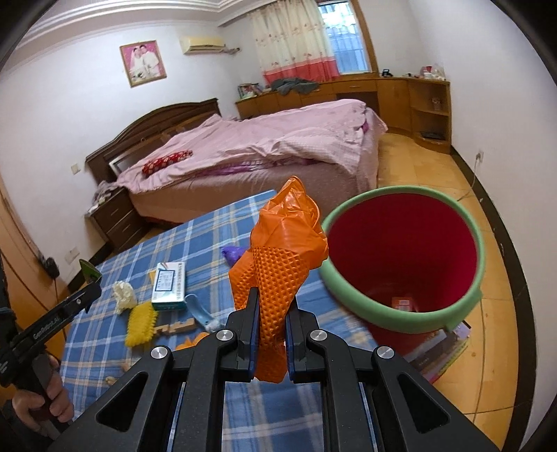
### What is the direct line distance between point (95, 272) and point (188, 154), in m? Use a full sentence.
The direct distance between point (95, 272) and point (188, 154) works out to 1.6 metres.

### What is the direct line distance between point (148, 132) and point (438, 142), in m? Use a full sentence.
The direct distance between point (148, 132) and point (438, 142) works out to 3.2 metres.

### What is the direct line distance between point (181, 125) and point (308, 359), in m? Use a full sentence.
The direct distance between point (181, 125) and point (308, 359) works out to 2.9 metres.

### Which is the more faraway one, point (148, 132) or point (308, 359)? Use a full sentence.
Of the pair point (148, 132) and point (308, 359), the one farther out is point (148, 132).

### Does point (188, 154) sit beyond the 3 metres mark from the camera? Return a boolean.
False

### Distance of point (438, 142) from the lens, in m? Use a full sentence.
In camera coordinates, point (438, 142) has a depth of 1.6 metres.

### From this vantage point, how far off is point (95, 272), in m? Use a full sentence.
Measured from the camera, point (95, 272) is 0.2 metres away.

